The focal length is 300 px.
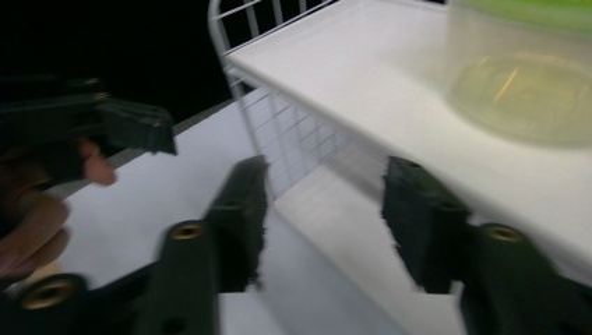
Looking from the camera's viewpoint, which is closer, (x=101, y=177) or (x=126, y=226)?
(x=101, y=177)

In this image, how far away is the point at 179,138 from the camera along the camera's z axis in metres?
0.485

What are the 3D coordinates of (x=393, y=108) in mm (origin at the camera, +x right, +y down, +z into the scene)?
(51, -31, 159)

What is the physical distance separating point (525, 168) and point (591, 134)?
37 millimetres

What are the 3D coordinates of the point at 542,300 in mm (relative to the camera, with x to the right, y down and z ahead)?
(41, 22, 50)

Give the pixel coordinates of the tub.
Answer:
[524,77]

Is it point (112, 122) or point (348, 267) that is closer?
point (112, 122)

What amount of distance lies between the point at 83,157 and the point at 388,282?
10.19 inches

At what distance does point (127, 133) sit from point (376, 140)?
0.125 metres

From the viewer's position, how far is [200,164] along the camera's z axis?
43.9cm

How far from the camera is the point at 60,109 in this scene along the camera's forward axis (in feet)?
0.467

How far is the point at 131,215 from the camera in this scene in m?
0.393

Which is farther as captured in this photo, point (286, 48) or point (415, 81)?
point (286, 48)

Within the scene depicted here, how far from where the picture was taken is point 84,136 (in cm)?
15.2

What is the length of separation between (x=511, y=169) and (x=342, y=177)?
24.7 cm

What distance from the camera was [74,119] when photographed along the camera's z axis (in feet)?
0.485

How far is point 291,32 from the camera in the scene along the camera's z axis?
0.780 feet

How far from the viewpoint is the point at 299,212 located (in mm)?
346
